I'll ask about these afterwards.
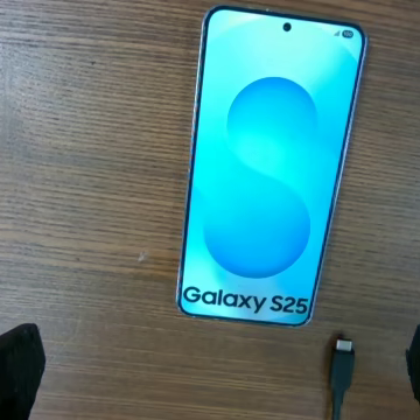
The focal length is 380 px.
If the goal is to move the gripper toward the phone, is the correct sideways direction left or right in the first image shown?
Right.
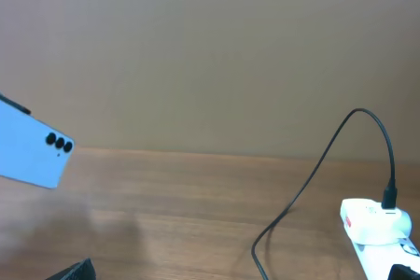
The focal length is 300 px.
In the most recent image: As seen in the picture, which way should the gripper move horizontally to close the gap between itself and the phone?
Left.
